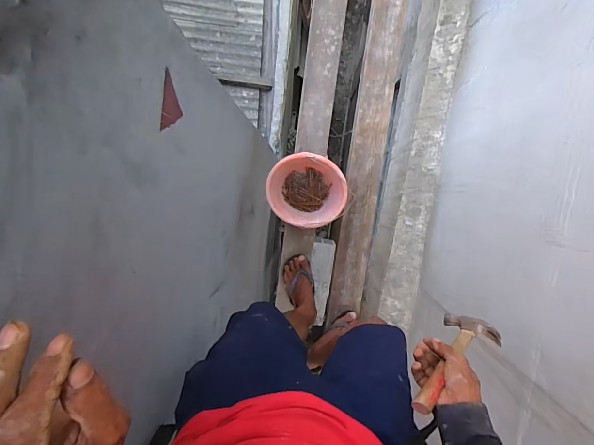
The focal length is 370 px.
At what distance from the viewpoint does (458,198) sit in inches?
46.45

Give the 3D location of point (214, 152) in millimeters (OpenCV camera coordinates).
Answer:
(-184, -157, 820)

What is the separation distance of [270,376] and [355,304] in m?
0.788

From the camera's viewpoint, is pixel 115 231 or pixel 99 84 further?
pixel 115 231

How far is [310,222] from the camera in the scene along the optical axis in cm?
114.2

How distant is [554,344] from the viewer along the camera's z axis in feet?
2.316

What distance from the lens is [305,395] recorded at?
0.541m

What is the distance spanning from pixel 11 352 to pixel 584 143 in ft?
2.940

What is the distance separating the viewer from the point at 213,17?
2401 mm

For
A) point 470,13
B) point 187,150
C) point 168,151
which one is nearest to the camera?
point 168,151

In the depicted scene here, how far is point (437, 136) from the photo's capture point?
1414 millimetres

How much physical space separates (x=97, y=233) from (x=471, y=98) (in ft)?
3.982

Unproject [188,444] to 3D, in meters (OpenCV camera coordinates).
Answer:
(-0.135, 0.278, 0.460)

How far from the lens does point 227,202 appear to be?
103.8cm

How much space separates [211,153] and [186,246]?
0.732 feet

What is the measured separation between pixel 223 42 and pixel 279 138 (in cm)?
73.1

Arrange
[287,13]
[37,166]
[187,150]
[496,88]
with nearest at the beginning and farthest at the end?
[37,166], [187,150], [496,88], [287,13]

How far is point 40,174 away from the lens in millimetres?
296

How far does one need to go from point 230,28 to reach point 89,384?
259.6 centimetres

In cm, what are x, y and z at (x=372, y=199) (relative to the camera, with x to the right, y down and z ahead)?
(26.0, -7.9, 126.8)

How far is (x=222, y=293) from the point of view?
104.5 centimetres

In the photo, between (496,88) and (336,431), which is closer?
(336,431)

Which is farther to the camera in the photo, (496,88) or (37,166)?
(496,88)
